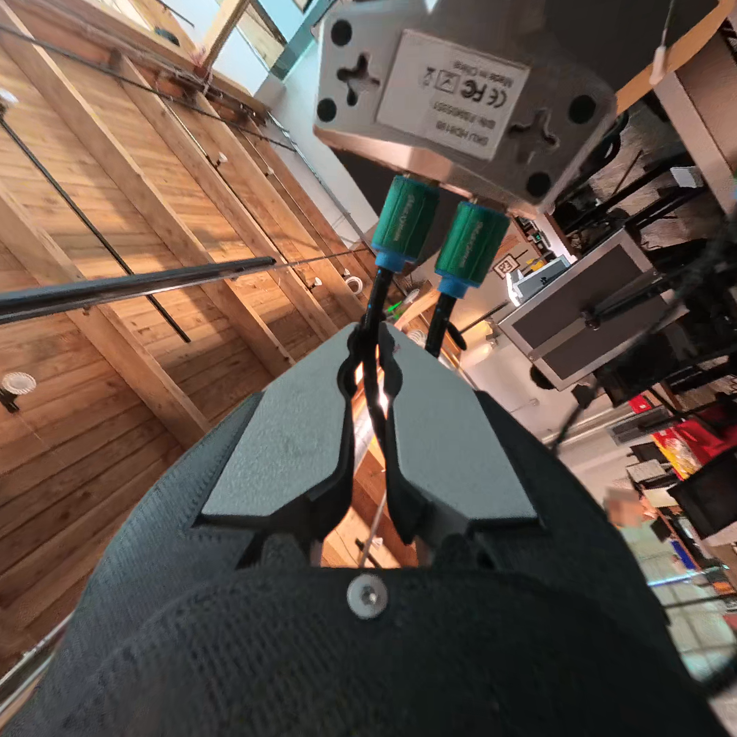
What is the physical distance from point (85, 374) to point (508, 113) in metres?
2.863

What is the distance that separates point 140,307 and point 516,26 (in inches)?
131.53

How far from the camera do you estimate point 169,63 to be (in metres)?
4.551

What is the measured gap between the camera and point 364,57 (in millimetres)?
97

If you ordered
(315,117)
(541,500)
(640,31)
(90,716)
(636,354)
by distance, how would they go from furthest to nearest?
(636,354)
(640,31)
(315,117)
(541,500)
(90,716)

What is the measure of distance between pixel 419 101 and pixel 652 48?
0.321m

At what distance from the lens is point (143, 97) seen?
4176mm

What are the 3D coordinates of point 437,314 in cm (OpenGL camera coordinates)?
(2.6, 2.1, -12.8)

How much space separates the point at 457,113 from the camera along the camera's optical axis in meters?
0.094

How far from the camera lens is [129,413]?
2321 mm

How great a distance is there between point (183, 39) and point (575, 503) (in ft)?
24.124

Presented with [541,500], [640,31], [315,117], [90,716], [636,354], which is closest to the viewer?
[90,716]

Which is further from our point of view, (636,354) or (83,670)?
(636,354)

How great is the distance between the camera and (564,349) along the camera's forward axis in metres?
0.799

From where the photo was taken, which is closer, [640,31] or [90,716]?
[90,716]

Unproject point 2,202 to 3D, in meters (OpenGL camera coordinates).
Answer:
(-2.312, 1.058, -2.148)

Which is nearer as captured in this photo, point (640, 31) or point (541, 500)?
point (541, 500)

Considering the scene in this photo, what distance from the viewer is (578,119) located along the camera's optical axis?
0.089 m

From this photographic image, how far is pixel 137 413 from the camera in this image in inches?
93.04

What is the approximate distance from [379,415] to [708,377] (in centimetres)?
305.4

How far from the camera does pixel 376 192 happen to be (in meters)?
0.595

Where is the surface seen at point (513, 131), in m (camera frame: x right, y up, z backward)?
(0.041, 0.067, -0.093)
